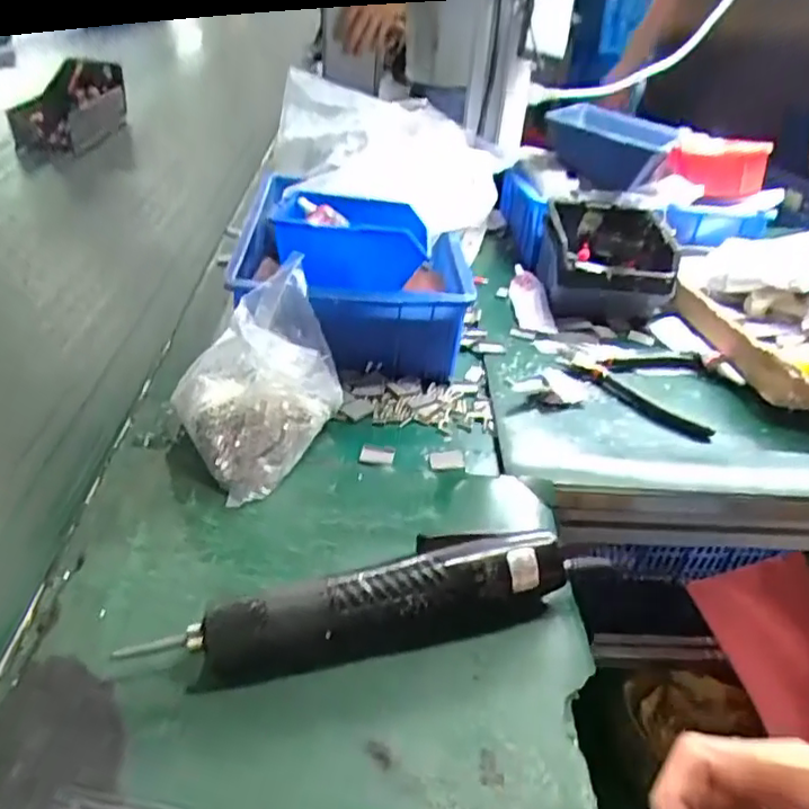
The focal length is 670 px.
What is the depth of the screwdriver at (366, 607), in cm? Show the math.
Edge pixels: (112, 657), (556, 540)
Real size across the line of sight ≈ 24.3 cm
Size in the image = √((556 − 112)² + (657 − 540)²) = 459 px
Distance = focal length × real size ÷ size in the image = 670 × 24.3 ÷ 459 = 35.5 cm
